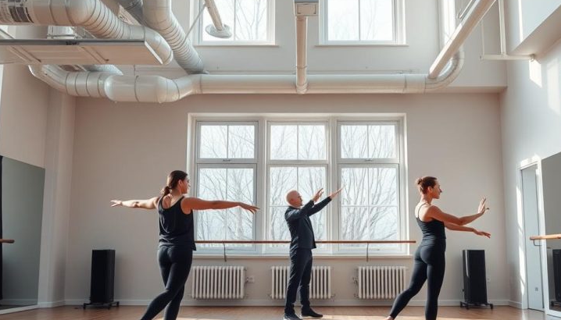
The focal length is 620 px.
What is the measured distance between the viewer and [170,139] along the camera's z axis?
878 cm

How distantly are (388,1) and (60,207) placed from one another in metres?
5.49

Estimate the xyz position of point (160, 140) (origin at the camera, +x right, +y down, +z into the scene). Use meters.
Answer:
(-1.68, -0.27, 8.79)

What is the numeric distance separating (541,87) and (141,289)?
18.8 feet

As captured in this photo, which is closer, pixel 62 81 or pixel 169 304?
pixel 169 304

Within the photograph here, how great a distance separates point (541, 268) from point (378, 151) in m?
2.69

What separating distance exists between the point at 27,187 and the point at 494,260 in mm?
6220

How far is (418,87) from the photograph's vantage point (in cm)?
817

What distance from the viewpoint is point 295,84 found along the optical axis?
815cm

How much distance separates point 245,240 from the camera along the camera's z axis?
8776mm

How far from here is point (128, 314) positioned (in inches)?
282

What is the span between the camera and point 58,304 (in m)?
8.36

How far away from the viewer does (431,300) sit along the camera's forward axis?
4.57 m

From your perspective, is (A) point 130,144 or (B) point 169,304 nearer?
(B) point 169,304

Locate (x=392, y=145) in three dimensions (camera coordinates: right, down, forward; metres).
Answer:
(1.62, -0.21, 8.93)

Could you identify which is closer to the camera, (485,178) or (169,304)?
(169,304)

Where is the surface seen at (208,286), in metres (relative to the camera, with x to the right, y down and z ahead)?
(-0.96, 1.68, 8.29)

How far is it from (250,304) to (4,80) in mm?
4175

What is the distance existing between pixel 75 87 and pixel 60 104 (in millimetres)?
770

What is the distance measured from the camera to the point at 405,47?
8725 millimetres

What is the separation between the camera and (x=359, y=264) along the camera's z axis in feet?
27.6
